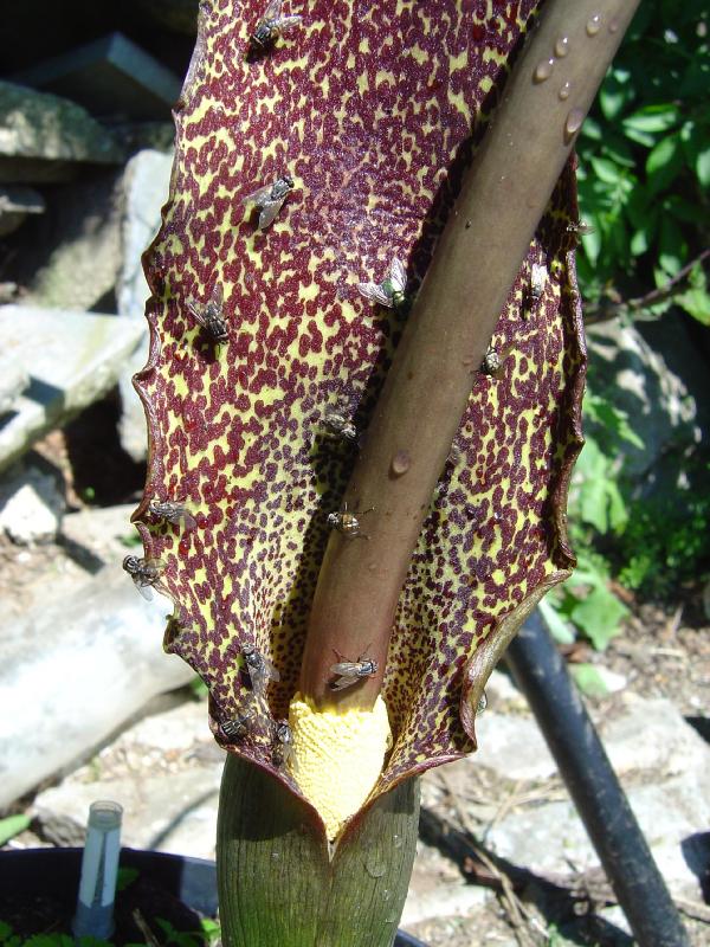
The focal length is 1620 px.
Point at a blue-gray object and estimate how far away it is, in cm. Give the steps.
Position in the image: (98, 873)
Edge pixels: (91, 936), (107, 803)
Span in pixels = √((107 − 91)² + (936 − 803)²) = 134 px
Real span ≈ 2.7 cm
Depth = focal length × real span ÷ span in pixels = 1620 × 2.7 ÷ 134 = 32.6 cm
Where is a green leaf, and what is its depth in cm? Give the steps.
Position in the image: (599, 616)
Edge pixels: (599, 650), (600, 586)
Span in pixels = √((600 − 599)² + (650 − 586)²) = 64 px
Real span ≈ 2.7 cm
Depth = focal length × real span ÷ span in pixels = 1620 × 2.7 ÷ 64 = 68.3 cm
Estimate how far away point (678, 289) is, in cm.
65.7
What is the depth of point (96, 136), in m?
0.739
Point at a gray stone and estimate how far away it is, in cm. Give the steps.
Position in the image: (133, 278)
Edge pixels: (130, 456), (147, 150)
Span in pixels = √((147 − 130)² + (456 − 150)²) = 306 px
Real span ≈ 13.5 cm
Depth = focal length × real span ÷ span in pixels = 1620 × 13.5 ÷ 306 = 71.5 cm
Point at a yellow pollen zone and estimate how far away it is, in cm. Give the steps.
Position in the image: (337, 757)
Edge pixels: (331, 839), (339, 709)
Span in pixels = √((339 − 331)² + (839 − 709)²) = 130 px
Real span ≈ 2.1 cm
Depth = focal length × real span ÷ span in pixels = 1620 × 2.1 ÷ 130 = 26.2 cm
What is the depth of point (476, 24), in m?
0.248
